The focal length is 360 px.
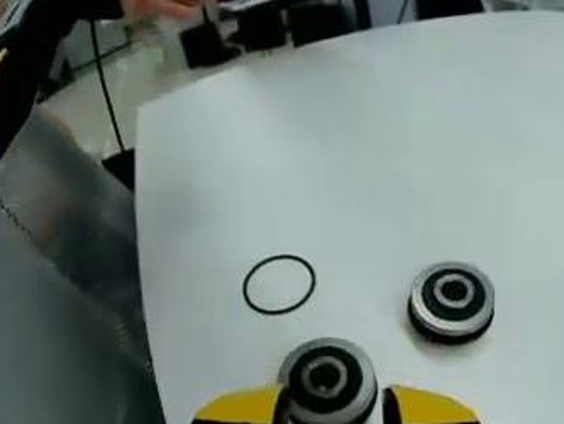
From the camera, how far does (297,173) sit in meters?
0.290

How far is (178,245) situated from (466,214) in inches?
7.98

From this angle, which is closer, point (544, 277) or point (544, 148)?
point (544, 277)

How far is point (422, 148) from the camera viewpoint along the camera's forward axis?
28.1 centimetres

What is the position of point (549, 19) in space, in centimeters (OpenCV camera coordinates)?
(65.4, -49.7, 61.9)

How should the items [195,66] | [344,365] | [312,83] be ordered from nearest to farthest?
[344,365]
[312,83]
[195,66]

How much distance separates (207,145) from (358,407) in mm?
304

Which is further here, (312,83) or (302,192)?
(312,83)

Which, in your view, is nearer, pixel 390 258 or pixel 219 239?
pixel 390 258

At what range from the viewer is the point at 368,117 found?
0.339 m

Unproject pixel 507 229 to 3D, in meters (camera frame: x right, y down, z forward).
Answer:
(0.141, 0.012, 0.194)

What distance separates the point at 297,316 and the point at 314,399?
0.060 metres

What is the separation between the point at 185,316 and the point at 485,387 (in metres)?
0.168

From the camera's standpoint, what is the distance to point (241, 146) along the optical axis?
0.348 meters

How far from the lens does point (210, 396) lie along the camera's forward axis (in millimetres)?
162

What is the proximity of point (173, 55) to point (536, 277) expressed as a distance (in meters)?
3.993

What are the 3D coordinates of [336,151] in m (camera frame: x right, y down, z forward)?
(0.046, -0.052, 0.302)

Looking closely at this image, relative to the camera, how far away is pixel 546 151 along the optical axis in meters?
0.242

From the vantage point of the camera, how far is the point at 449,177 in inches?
9.64

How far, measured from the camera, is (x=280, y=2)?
62.5cm

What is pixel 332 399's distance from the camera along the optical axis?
0.425 ft

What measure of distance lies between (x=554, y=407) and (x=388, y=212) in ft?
0.525

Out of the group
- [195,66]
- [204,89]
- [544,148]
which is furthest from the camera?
[195,66]
